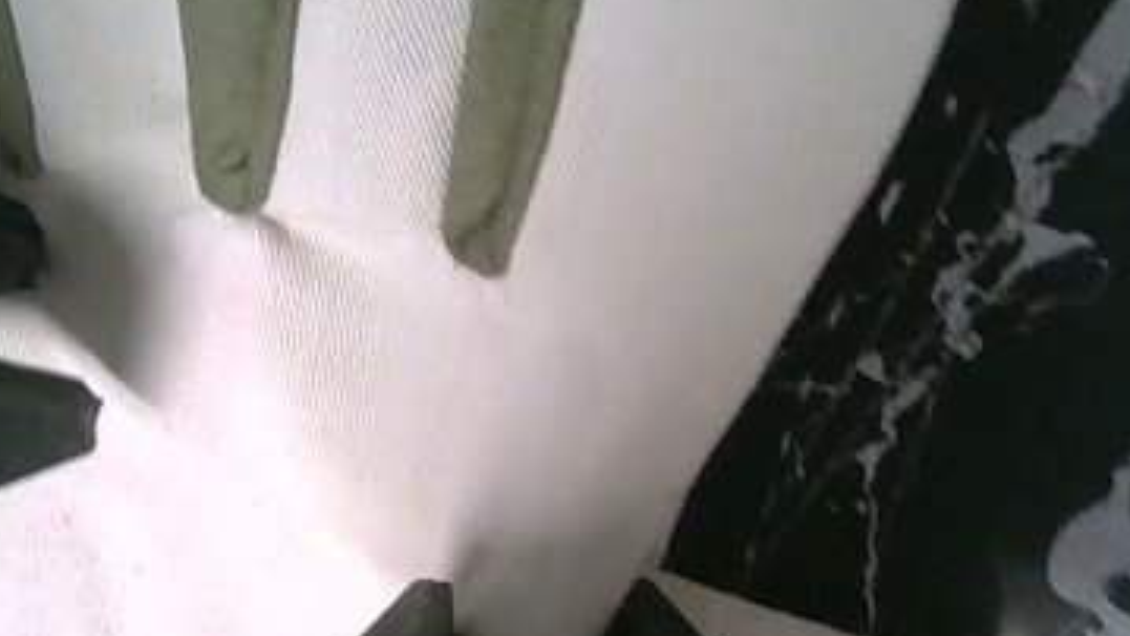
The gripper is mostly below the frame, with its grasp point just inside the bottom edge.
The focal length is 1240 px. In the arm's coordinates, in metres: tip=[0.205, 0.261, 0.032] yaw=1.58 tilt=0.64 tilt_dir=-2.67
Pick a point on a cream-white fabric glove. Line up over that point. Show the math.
Cream-white fabric glove: at (461, 344)
Going straight down, the gripper lands at: (535, 607)
Offset right in the image ~ -0.012 m
Offset up in the image ~ 0.030 m
Image right, in the arm's axes = (cos(yaw), sin(yaw)) = (cos(1.58), sin(1.58)) = (-0.009, 1.000)
Image up, in the arm's axes = (-sin(yaw), cos(yaw)) = (-1.000, -0.009)
Move = offset right * image right + offset up * image up = -0.012 * (-0.009, 1.000) + 0.030 * (-1.000, -0.009) = (-0.030, -0.012) m
Goal = tip + move = (0.205, 0.261) + (-0.030, -0.012) = (0.175, 0.249) m
Length of the move = sqrt((-0.030)**2 + (-0.012)**2) = 0.032 m
Lined up before moving (within 0.02 m)? 0.032 >= 0.02, so no
